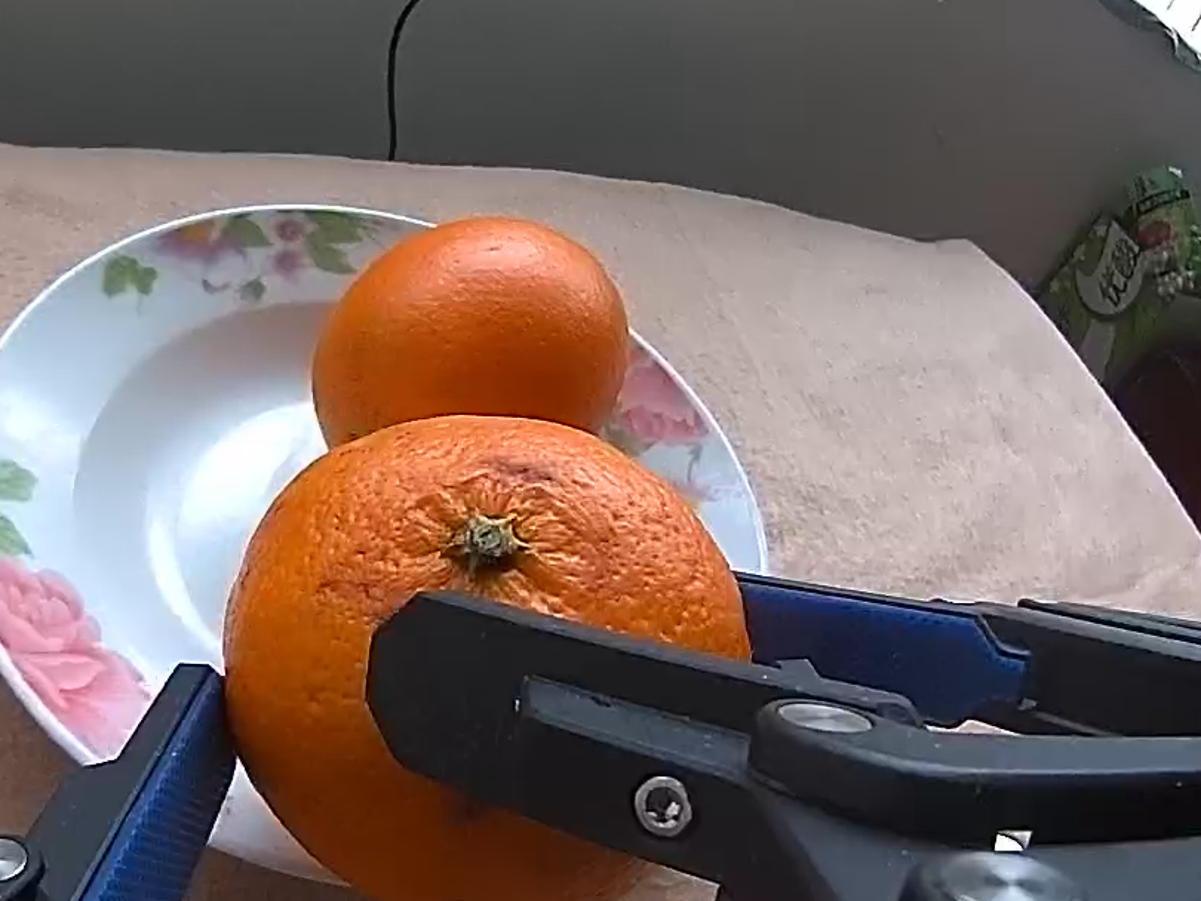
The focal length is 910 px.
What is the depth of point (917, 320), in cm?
38.2
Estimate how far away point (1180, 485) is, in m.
0.670
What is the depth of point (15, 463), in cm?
16.7
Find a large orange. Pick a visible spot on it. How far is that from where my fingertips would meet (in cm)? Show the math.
Where the fingertips would meet: at (491, 674), depth ~ 13.1 cm
Large orange: at (475, 317), depth ~ 17.9 cm
Ahead = object depth - fingertip depth = 17.9 - 13.1 = 4.8 cm
Right of the fingertips ~ -0.3 cm
Down from the fingertips ~ -5.8 cm
Distance = sqrt(ahead**2 + right**2 + down**2) = sqrt(4.8**2 + (-0.3)**2 + (-5.8)**2) = 7.5 cm
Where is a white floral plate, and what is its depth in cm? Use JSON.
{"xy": [137, 418], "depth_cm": 20.0}
